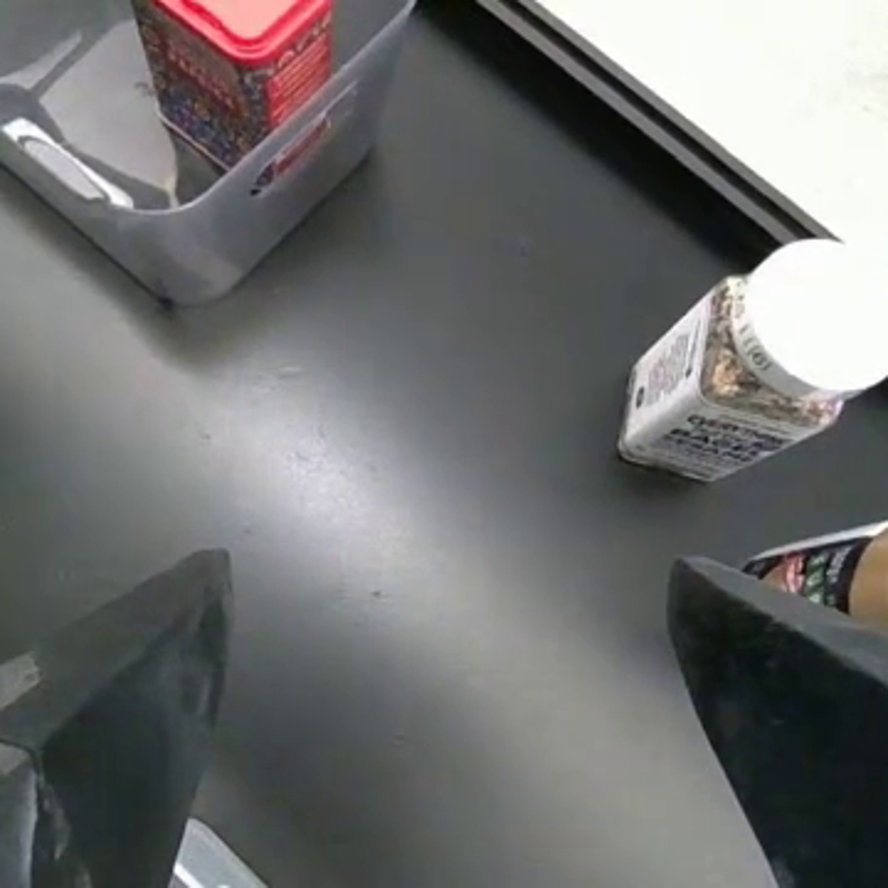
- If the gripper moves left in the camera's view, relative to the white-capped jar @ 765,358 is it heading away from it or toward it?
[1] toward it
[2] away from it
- [2] away from it
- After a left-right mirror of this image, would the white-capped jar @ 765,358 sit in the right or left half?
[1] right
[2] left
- [2] left
